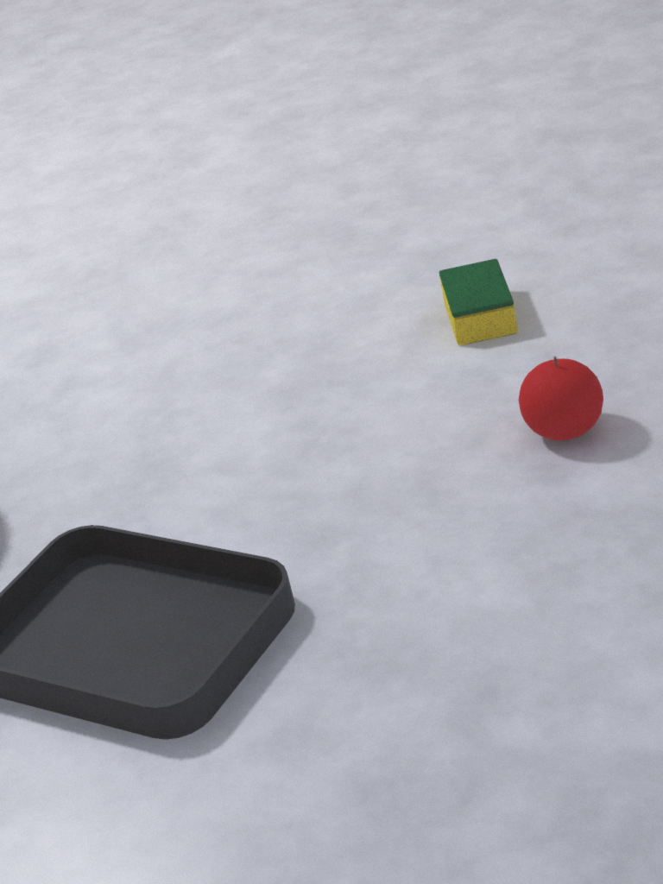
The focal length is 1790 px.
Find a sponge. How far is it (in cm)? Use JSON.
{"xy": [478, 302], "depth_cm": 177.3}
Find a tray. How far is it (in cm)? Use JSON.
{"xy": [137, 628], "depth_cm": 149.6}
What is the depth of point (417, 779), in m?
1.291
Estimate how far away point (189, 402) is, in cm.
179.5
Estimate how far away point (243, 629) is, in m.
1.468
